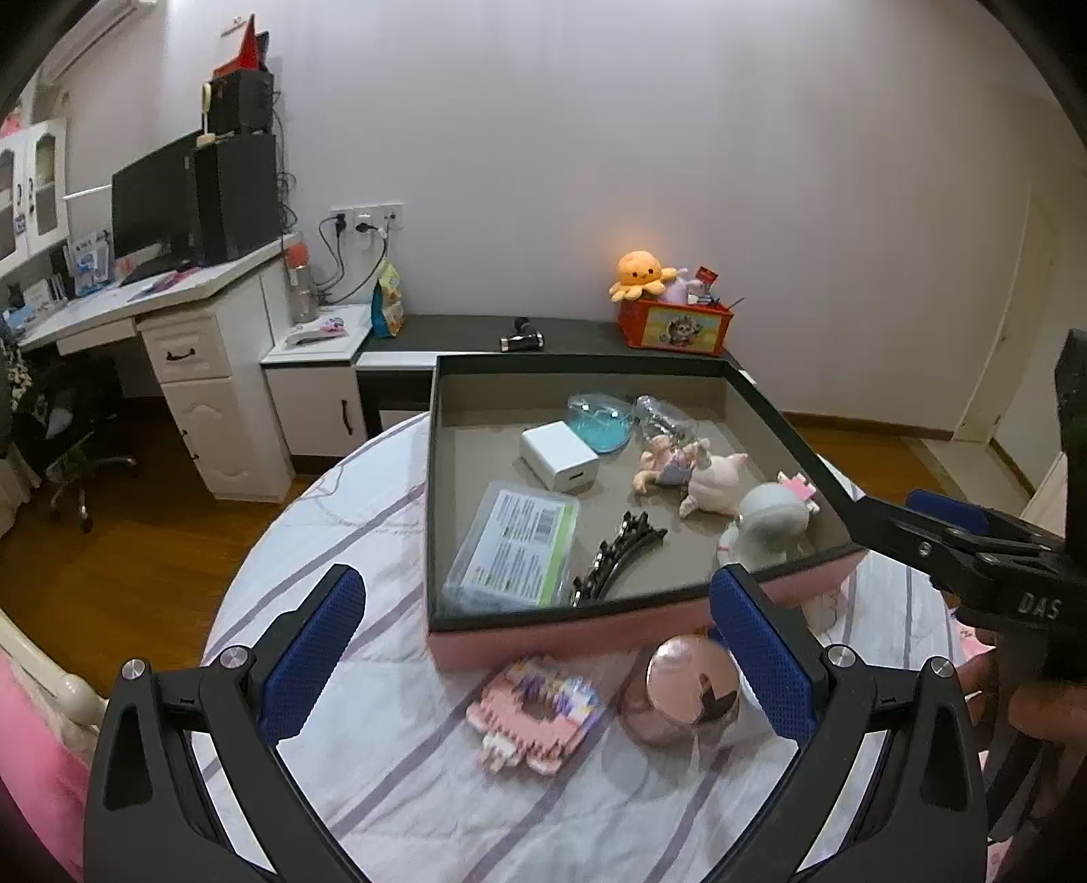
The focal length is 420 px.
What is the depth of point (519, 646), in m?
0.18
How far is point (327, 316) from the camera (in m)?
1.16
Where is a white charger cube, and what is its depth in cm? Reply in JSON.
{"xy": [552, 449], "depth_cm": 30.0}
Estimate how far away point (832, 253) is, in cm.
121.7
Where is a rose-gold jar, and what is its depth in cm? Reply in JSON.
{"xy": [685, 691], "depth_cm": 14.9}
